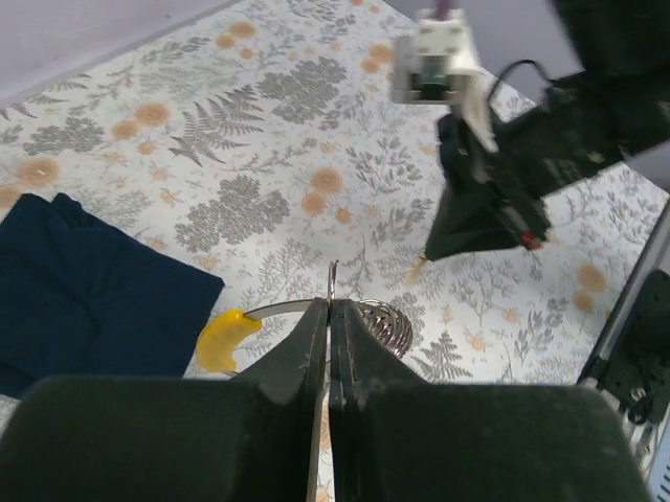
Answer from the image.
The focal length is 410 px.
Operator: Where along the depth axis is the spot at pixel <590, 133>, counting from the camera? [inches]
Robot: Somewhere near 8.9 in.
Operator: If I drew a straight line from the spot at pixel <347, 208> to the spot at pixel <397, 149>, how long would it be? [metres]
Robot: Roughly 0.128 m.
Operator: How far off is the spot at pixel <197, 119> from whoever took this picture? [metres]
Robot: Estimated at 0.520 m.
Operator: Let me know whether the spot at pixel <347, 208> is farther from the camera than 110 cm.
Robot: Nope
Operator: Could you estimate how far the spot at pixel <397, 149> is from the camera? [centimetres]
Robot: Around 55.5 cm.
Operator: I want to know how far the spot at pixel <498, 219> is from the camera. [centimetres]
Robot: I'd say 28.0 cm.
